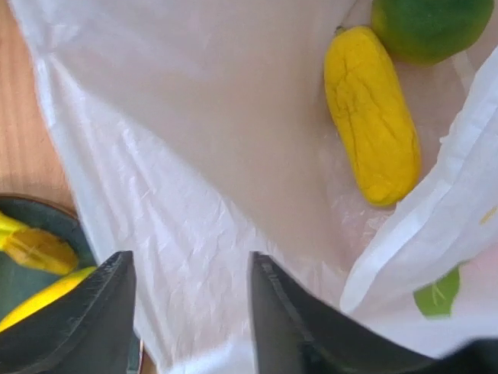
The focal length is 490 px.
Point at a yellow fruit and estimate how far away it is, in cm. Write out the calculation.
Location: (363, 92)
Endpoints: (337, 128), (405, 104)
Span in the image = √((405 - 337)² + (128 - 104)²) = 72 px
Actual span ≈ 4.7 cm
Distance = focal length · actual span / span in the image = 490 · 4.7 / 72 = 32.0 cm
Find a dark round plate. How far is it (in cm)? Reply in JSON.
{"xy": [1, 283], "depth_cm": 38.1}
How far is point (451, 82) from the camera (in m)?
0.35
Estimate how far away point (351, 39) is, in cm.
33.5
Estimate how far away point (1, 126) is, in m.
0.39
